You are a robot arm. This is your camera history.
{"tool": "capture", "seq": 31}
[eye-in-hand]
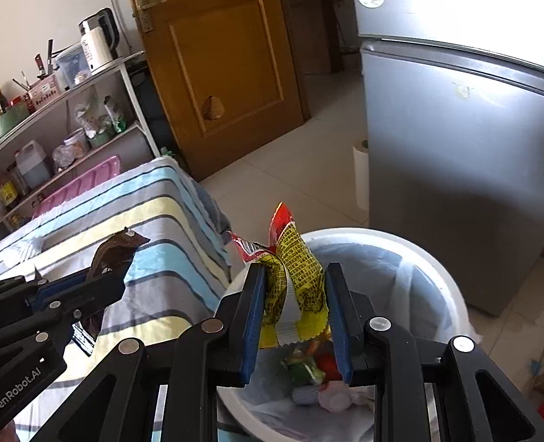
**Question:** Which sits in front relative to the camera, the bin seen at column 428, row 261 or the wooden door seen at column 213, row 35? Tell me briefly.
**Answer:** The bin, I think.

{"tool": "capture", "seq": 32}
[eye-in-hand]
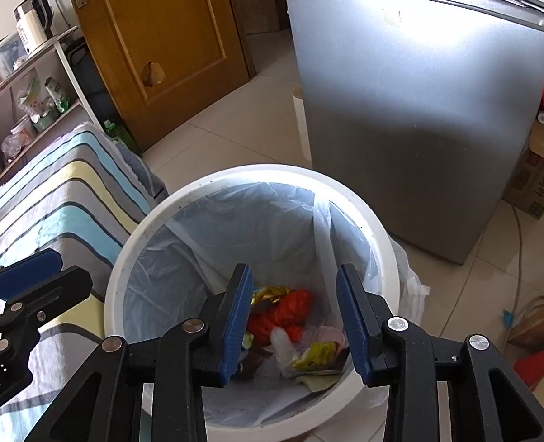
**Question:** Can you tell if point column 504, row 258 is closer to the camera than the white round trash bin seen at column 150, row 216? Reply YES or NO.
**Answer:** NO

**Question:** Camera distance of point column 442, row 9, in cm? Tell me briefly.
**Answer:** 23.7 centimetres or so.

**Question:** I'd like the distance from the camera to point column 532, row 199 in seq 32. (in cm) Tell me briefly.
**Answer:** Approximately 56.5 centimetres.

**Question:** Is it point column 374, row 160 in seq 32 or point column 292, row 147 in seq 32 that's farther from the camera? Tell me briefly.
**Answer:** Point column 292, row 147 in seq 32 is deeper.

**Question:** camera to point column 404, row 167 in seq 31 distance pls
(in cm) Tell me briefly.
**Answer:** That's 55.4 centimetres.

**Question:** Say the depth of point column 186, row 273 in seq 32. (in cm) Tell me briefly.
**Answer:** About 30.5 centimetres.

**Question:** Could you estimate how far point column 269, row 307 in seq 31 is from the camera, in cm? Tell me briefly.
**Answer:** 11.4 centimetres, roughly.

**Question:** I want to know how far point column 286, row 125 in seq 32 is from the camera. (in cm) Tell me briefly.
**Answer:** I'd estimate 114.5 centimetres.

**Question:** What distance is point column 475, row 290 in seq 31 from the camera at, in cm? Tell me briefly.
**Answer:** The camera is 54.0 centimetres from point column 475, row 290 in seq 31.

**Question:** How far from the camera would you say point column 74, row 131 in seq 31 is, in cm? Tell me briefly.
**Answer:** The depth is 114.3 centimetres.

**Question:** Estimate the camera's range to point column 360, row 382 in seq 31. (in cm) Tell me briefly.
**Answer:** About 6.6 centimetres from the camera.

